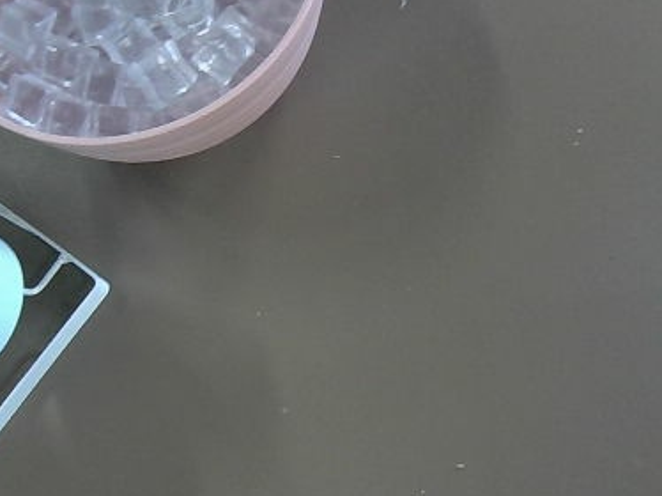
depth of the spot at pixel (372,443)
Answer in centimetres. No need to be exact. 40 centimetres.
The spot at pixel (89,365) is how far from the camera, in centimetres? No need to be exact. 43 centimetres.
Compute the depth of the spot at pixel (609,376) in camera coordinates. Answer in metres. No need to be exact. 0.39 metres.
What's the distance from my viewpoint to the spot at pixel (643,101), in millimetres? 425 millimetres.
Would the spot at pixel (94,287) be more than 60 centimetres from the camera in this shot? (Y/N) N.
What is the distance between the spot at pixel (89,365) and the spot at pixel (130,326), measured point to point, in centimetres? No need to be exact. 3 centimetres.
